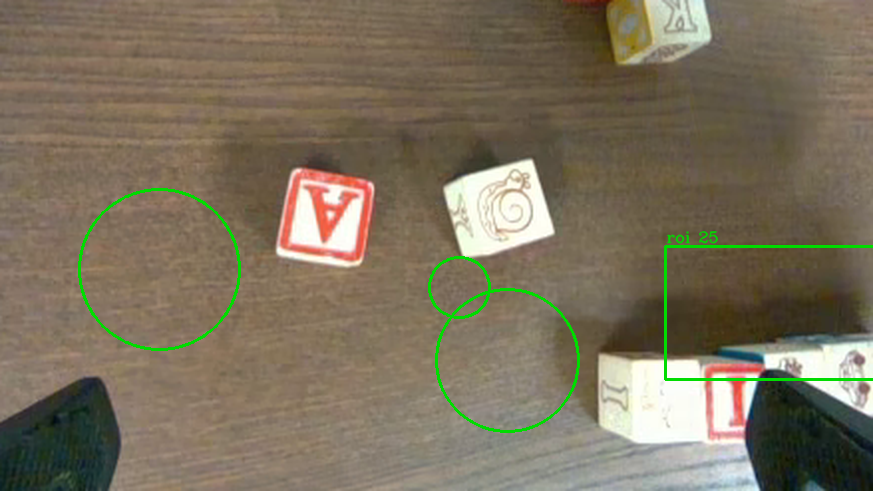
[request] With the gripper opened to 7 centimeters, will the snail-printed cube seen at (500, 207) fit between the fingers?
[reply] Yes.
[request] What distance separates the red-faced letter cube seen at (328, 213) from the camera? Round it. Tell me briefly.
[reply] Estimated at 23 centimeters.
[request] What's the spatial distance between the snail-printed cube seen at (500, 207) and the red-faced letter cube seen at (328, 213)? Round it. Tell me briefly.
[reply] Estimated: 6 centimeters.
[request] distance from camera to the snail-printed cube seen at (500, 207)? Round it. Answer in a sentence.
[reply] It's about 24 centimeters away.
